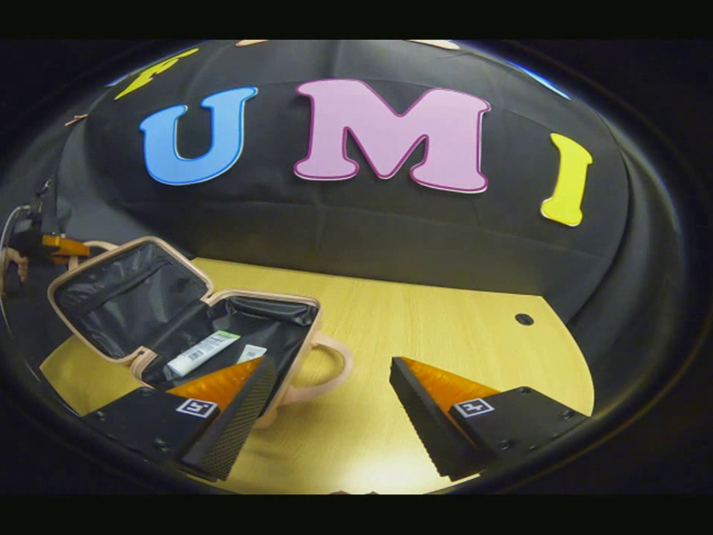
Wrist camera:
Operator: Estimate the distance from the camera to the tube at (201, 352).
Robot: 26.3 centimeters
Operator: How long would a straight line from the tube at (201, 352) to the point at (454, 335) be?
Robot: 49.1 centimeters
Operator: Now find how far the point at (290, 163) is from the suitcase at (179, 319).
Robot: 40.0 centimeters
Operator: For the log: distance between the worktop at (446, 334) and the point at (246, 175)?
Robot: 58.7 centimeters
Operator: Is the separation between the suitcase at (179, 319) and the camera under 12 centimeters?
Robot: no
Operator: how far away is the worktop at (446, 334) from the camera in this shot
Robot: 43.9 centimeters
Operator: Straight-line distance, the point at (215, 303) to the point at (414, 310)?
Robot: 43.0 centimeters
